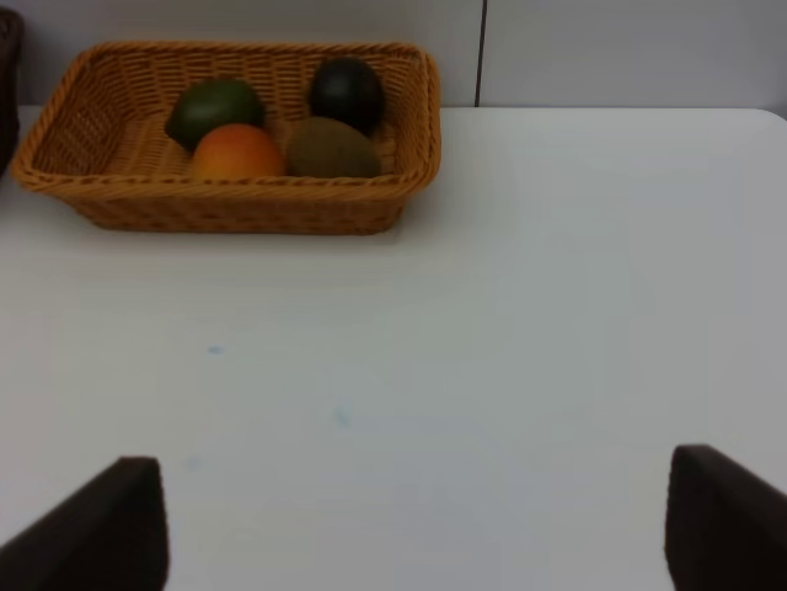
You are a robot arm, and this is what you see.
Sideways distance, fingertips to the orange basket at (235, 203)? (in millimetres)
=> left: 101 mm
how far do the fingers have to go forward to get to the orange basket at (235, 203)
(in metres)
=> approximately 0.35 m
